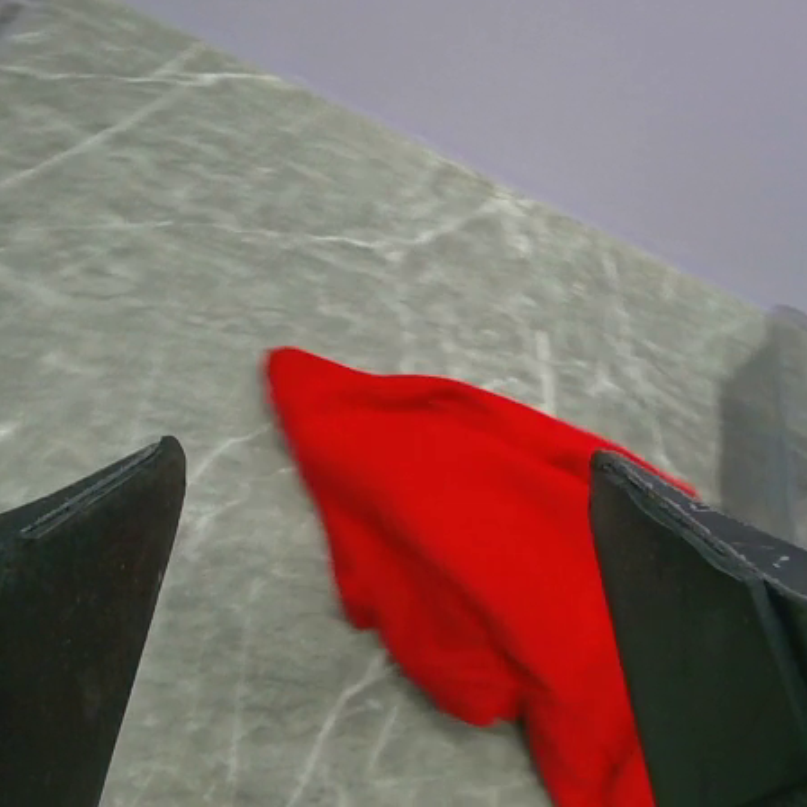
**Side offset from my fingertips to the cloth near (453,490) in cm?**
About 2.7 cm right.

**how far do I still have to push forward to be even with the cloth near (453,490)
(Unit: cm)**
12.0 cm in the pointing direction.

